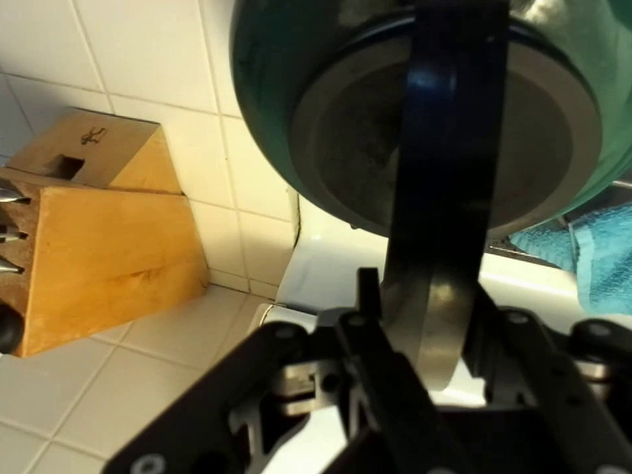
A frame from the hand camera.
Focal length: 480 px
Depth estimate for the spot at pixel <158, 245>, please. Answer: 481 millimetres
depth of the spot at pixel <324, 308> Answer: 469 millimetres
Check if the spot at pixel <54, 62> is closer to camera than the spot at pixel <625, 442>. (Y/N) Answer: N
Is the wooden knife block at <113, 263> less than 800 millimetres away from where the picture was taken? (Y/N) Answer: Y
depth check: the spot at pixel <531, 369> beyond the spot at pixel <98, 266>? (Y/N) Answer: N
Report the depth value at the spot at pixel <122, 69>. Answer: 421 millimetres
